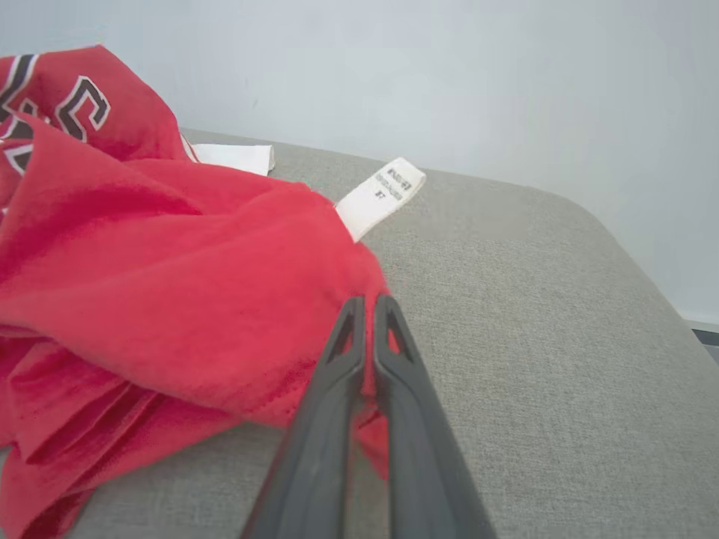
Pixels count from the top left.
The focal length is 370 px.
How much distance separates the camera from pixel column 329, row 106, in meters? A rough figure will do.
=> It's about 0.56 m away.
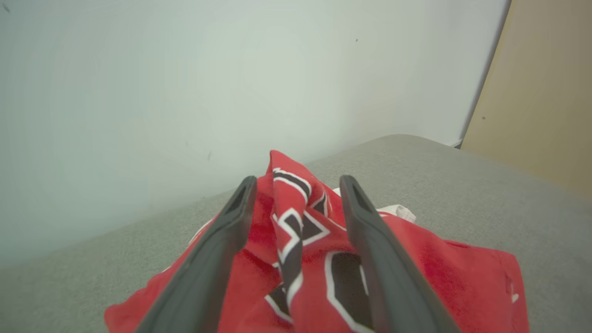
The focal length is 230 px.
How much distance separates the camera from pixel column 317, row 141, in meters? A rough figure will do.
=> It's about 0.58 m away.
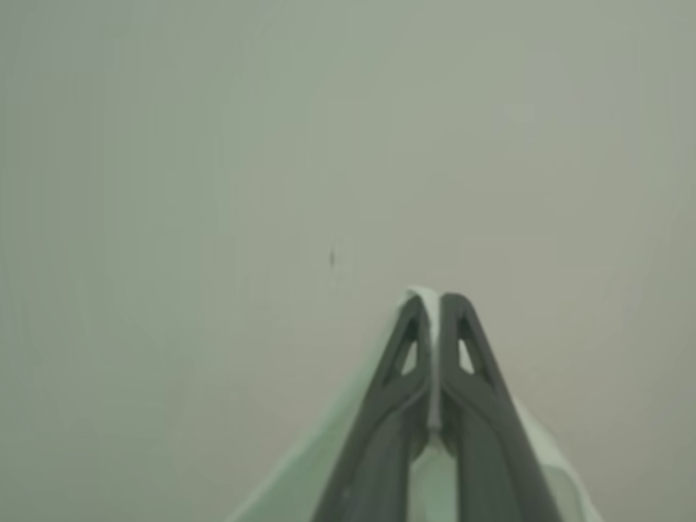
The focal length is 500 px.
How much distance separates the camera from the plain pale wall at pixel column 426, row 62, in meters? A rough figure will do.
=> It's about 0.38 m away.
